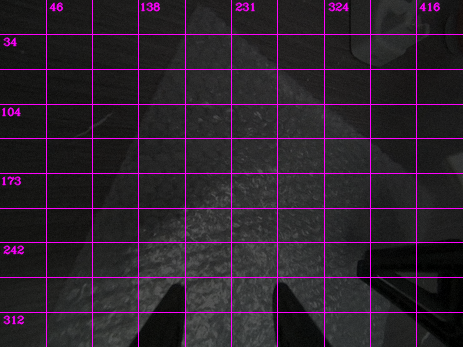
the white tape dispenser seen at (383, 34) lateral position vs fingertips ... right 14cm
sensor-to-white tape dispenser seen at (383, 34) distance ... 18cm
